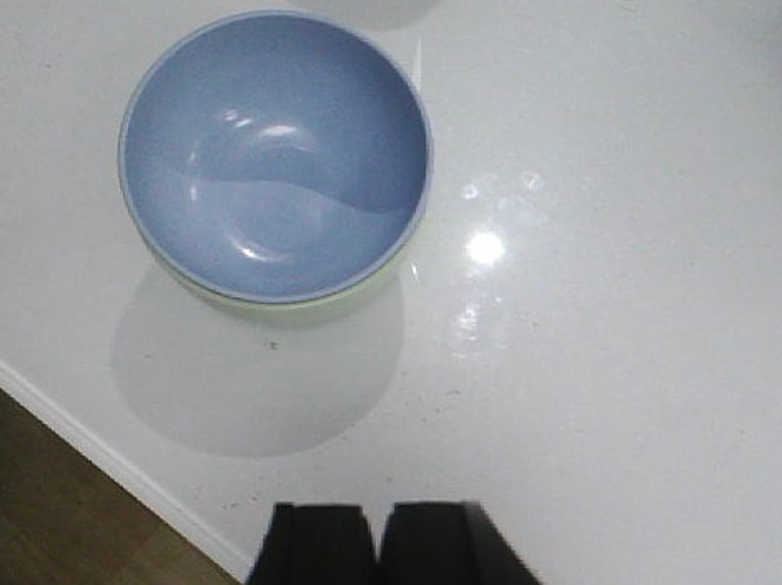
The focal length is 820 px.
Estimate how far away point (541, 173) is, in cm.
44.3
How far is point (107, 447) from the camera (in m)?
0.380
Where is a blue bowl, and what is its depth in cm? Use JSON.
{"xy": [277, 138], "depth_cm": 41.7}
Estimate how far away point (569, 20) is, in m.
0.491
